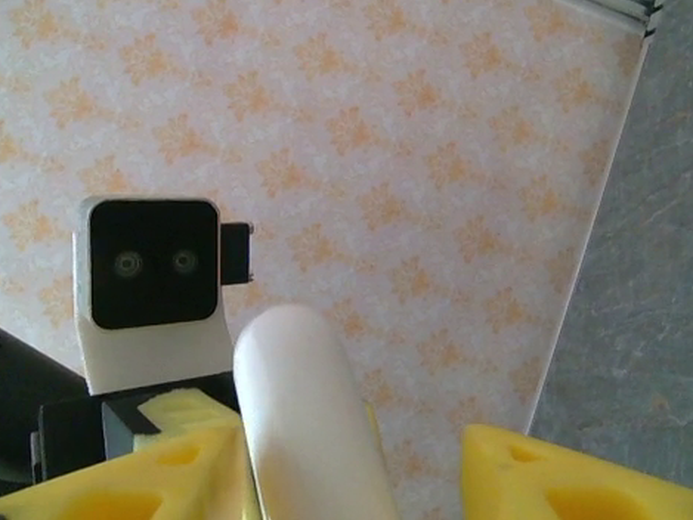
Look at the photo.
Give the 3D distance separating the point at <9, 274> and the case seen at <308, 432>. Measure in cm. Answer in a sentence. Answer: The Euclidean distance from the point at <9, 274> to the case seen at <308, 432> measures 66 cm.
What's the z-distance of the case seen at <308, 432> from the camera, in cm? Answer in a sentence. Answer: Looking through the camera, the case seen at <308, 432> is about 9 cm away.
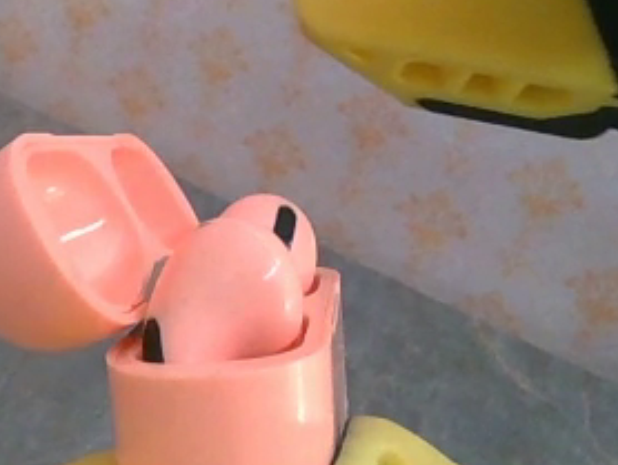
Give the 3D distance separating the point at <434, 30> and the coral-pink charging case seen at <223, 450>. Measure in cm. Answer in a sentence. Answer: The Euclidean distance from the point at <434, 30> to the coral-pink charging case seen at <223, 450> measures 11 cm.
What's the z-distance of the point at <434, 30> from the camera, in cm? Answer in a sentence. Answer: Looking through the camera, the point at <434, 30> is about 17 cm away.
